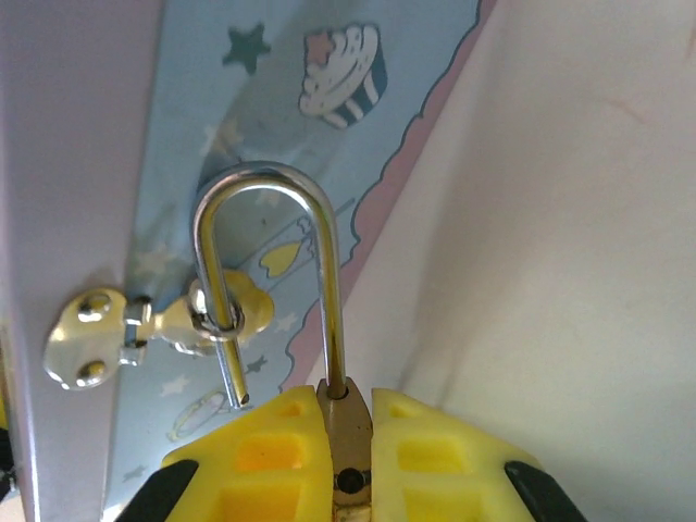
the spot at 631,371 distance from the brass padlock at 350,433:
4.8 cm
straight-line distance the spot at 494,353 to the spot at 510,314:
1.0 cm
straight-line distance the spot at 614,448 to the spot at 506,395:
2.0 cm
the spot at 647,20 → the spot at 601,359 length:
5.3 cm
